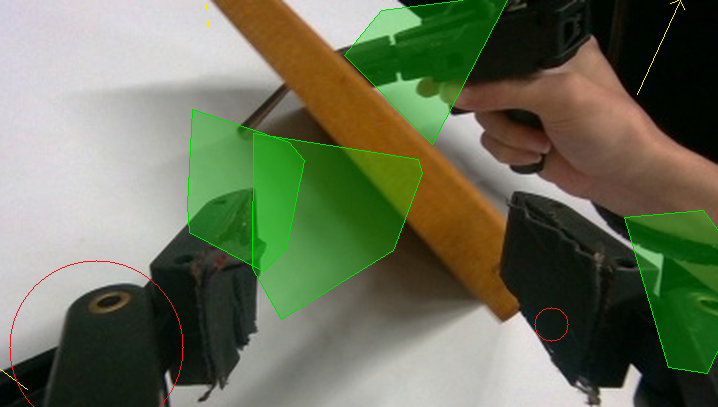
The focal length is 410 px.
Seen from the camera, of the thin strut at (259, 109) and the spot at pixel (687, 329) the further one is the thin strut at (259, 109).
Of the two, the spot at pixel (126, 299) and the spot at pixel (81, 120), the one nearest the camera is the spot at pixel (126, 299).
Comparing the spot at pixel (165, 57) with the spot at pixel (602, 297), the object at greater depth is the spot at pixel (165, 57).
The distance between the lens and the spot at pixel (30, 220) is 14.5 cm.
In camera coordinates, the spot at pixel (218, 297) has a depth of 7.4 cm.
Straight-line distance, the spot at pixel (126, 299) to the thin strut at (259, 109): 17.6 cm.
